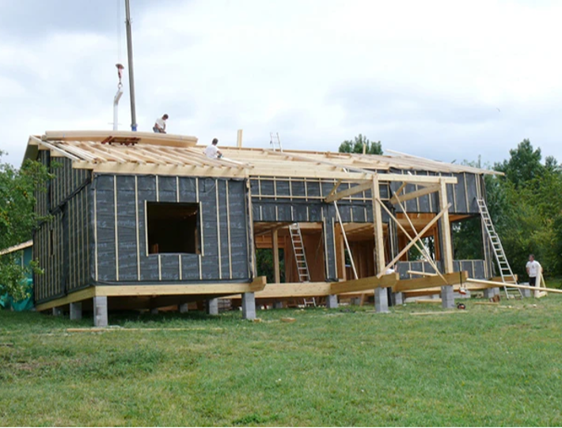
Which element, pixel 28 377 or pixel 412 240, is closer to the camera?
pixel 28 377

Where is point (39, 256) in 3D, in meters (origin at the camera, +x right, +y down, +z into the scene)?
(-7.48, 1.31, 23.14)

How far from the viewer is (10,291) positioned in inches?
433

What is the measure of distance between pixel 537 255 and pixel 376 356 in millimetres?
25921

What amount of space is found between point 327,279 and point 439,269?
181 inches

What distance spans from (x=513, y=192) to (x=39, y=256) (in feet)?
104

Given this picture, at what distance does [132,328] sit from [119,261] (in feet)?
7.32

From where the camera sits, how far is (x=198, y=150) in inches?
926

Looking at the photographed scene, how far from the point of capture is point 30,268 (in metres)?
11.6

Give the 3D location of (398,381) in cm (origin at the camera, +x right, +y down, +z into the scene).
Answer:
(145, 207, 922)

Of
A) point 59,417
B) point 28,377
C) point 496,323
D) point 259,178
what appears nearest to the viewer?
point 59,417

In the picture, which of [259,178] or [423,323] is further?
[259,178]

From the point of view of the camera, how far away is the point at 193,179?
1773 centimetres

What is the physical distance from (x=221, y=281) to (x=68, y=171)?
17.7 feet

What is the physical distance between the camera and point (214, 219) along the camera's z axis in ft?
58.4

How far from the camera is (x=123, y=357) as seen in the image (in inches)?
428

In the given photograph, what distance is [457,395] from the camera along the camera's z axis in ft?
28.0

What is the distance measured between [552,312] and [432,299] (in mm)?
9189

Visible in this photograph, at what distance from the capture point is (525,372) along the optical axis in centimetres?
969

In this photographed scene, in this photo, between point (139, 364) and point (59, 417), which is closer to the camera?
point (59, 417)

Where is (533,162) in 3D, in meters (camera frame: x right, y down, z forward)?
(18.43, -3.72, 54.31)

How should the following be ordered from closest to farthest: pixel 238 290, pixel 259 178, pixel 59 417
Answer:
pixel 59 417 < pixel 238 290 < pixel 259 178

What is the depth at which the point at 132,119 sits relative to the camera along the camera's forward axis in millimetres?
32125
